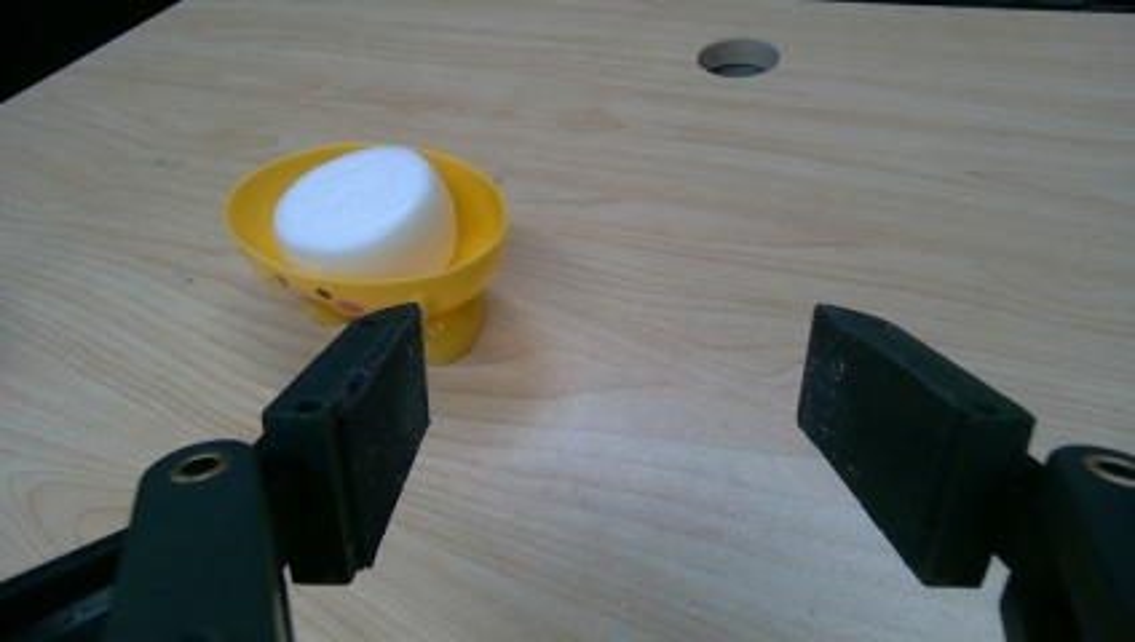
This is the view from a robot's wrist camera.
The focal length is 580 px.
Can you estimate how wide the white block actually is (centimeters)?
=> 6.6 centimetres
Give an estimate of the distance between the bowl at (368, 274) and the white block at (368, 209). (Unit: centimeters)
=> 2.4 centimetres
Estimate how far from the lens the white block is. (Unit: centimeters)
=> 20.8 centimetres
